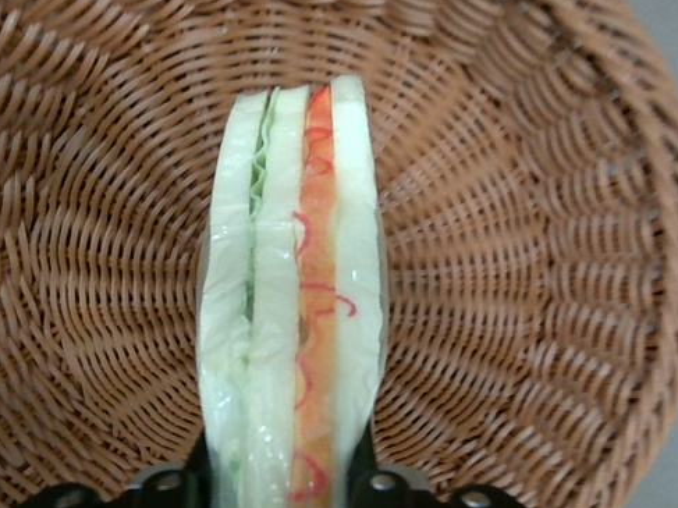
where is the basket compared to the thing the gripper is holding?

underneath it

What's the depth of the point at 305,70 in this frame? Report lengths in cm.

21.1

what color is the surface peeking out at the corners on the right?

grey

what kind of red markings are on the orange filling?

thin curvy squiggles

